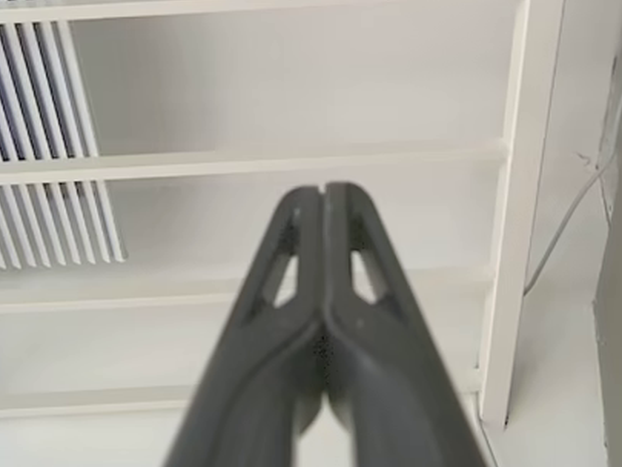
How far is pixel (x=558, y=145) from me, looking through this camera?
Approximately 111.4 cm.
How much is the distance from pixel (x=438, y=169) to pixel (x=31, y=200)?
Approximately 59.4 cm.
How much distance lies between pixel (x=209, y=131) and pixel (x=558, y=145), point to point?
Approximately 52.0 cm.
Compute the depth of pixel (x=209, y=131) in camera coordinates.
Approximately 112.4 cm.
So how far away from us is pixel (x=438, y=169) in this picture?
Approximately 113.9 cm.
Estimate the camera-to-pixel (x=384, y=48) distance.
Approximately 105.1 cm.
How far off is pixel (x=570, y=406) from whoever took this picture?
Approximately 115.6 cm.
